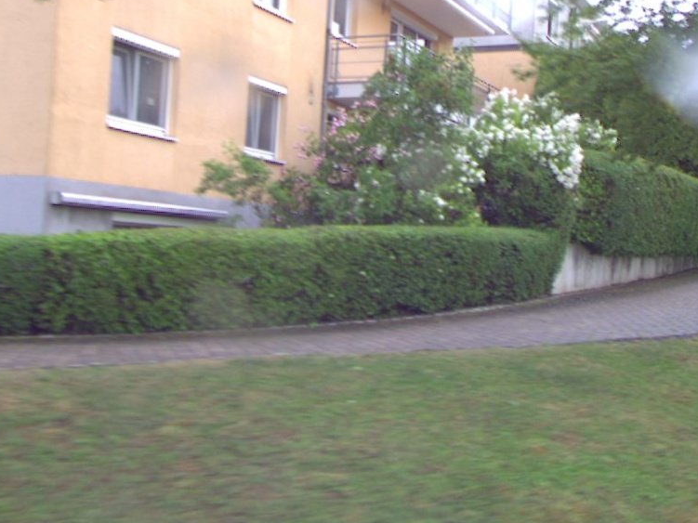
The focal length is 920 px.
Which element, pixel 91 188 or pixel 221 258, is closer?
pixel 221 258

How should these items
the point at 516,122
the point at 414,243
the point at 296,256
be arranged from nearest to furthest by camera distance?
the point at 296,256, the point at 414,243, the point at 516,122

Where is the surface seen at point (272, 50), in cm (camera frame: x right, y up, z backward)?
(-149, 394, -1772)

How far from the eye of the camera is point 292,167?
1841 cm

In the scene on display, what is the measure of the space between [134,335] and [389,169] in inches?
246

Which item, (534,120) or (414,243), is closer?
(414,243)

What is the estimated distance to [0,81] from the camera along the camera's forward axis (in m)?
13.3

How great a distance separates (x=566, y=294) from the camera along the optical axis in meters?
14.7

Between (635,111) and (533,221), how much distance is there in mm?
6392

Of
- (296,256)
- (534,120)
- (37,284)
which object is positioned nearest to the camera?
(37,284)

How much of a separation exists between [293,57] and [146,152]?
485cm

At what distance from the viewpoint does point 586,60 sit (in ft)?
27.3

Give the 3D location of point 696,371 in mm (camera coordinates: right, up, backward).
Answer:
(2723, -823, -7313)

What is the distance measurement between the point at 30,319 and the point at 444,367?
208 inches

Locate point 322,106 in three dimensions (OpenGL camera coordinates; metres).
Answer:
(-0.57, 3.18, -19.49)

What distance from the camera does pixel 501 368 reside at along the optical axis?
695 centimetres

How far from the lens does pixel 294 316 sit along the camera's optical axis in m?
11.1

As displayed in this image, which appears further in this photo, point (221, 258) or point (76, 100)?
point (76, 100)

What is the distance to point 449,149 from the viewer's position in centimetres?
1362

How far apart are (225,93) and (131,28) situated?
256 cm

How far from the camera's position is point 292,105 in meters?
18.4

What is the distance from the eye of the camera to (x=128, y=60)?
14.6 metres

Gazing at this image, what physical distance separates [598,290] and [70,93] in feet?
29.4
